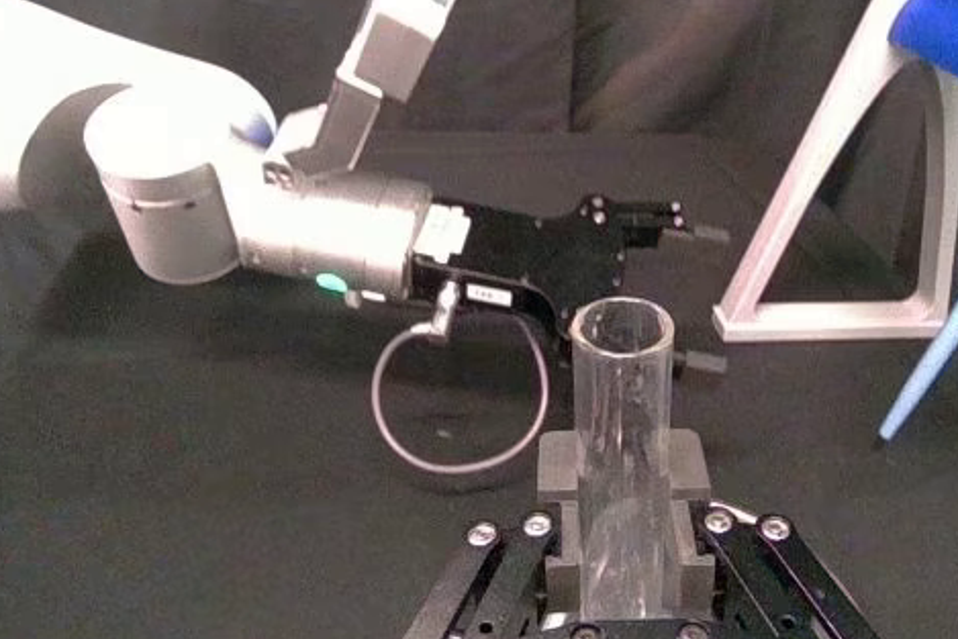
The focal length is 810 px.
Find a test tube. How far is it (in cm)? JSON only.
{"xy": [621, 335], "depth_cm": 14.1}
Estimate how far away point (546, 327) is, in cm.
37.8
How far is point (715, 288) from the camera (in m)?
0.58
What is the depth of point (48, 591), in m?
0.33
